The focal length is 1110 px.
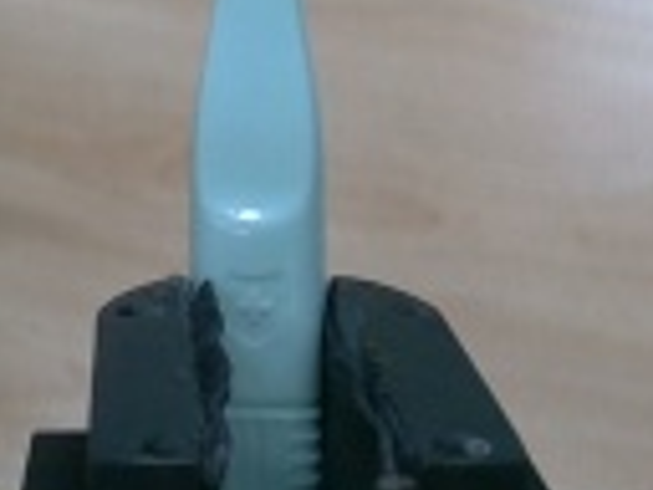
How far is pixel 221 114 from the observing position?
0.322 ft

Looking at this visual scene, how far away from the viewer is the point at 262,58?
0.333ft

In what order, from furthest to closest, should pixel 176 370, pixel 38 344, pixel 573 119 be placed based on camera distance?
pixel 573 119 → pixel 38 344 → pixel 176 370

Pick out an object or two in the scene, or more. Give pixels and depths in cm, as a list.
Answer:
- pale toothbrush (262, 89): 9.9 cm

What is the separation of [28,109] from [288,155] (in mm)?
185

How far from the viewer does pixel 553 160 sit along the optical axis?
255mm

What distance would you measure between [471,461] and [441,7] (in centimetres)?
22.0

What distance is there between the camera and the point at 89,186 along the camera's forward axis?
25.3 centimetres

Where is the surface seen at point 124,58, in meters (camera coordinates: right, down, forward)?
(-0.051, -0.046, 0.275)

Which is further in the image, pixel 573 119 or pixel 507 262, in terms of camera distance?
pixel 573 119

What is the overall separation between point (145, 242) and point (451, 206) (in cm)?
6.7

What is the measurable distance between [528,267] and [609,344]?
0.076 feet

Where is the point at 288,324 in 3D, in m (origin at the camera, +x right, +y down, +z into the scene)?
(-0.004, 0.007, 0.095)

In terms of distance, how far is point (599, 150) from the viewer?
0.257 metres

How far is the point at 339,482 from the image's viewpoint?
9.0 centimetres

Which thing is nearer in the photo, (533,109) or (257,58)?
(257,58)

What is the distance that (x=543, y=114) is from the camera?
0.862 ft

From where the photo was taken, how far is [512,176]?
25.3cm
